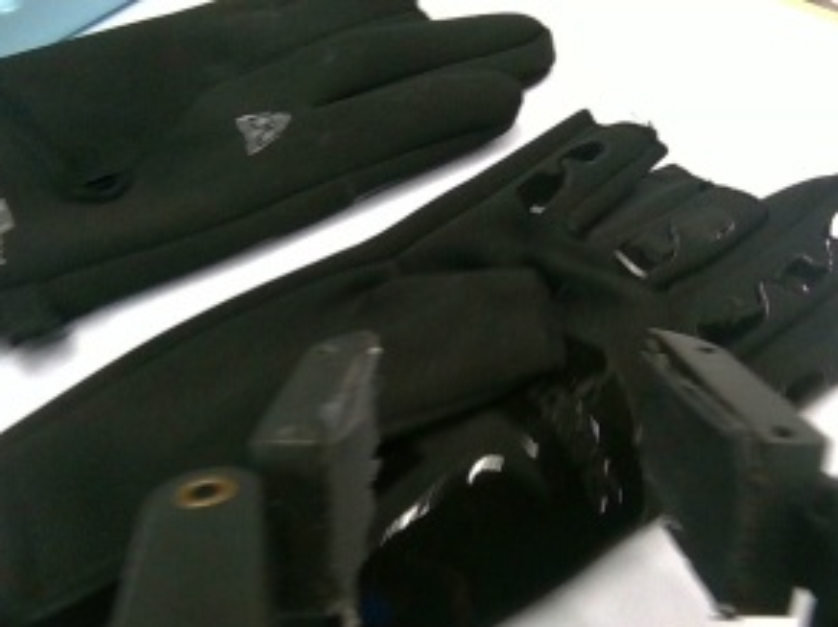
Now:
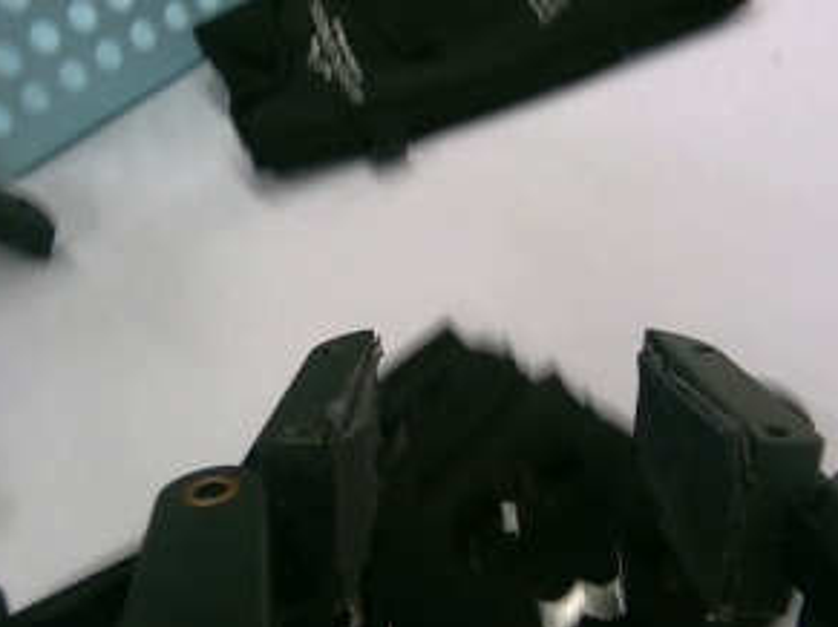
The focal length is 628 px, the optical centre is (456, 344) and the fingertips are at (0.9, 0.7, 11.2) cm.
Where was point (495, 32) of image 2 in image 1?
[199, 164]
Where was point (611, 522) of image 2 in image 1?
out of view
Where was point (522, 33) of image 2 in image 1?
[231, 166]
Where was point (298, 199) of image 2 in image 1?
out of view
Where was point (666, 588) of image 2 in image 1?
out of view
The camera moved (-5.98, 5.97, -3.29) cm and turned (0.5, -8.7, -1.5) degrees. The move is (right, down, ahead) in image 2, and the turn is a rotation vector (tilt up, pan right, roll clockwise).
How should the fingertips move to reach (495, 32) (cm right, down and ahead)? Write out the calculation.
Match in image 1: (199, 164)
Lens distortion: small
With the camera's turn undone = (199, 164) rotated by (-0.5, 8.7, 1.5) degrees = (309, 173)
Disparity in x = 309 - 495 = -186 px
Pixels from centre = 309 - 456 = -147 px
Depth = (focal length * move right - pixels from centre * move ahead) / disparity = (628 * (-5.98) - (-147) * (-3.29)) / (-186) = (-3755.44 - 483.63) / (-186) = -4239.07 / (-186) = 22.8 cm
Right of the camera = (x - centre x) * depth / focal length = (495 - 456) * 22.8 / 628 = 1.4 cm
Down from the camera = (y - centre y) * depth / focal length = (32 - 344) * 22.8 / 628 = -11.3 cm
Offset = (right, down, depth) - fingertips = (1.4, -11.3, 22.8) - (0.9, 0.7, 11.2) = (0.5, -12.0, 11.6) cm
Between the fingers? no
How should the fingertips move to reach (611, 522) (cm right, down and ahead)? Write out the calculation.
Match in image 1: out of view, so can't triangulate
Depth ≈ 12.3 cm
Right of the camera = (x - centre x) * depth / focal length = (611 - 456) * 12.3 / 628 = 3.0 cm
Down from the camera = (y - centre y) * depth / focal length = (522 - 344) * 12.3 / 628 = 3.5 cm
Offset = (right, down, depth) - fingertips = (3.0, 3.5, 12.3) - (0.9, 0.7, 11.2) = (2.1, 2.8, 1.1) cm
Between the fingers? no
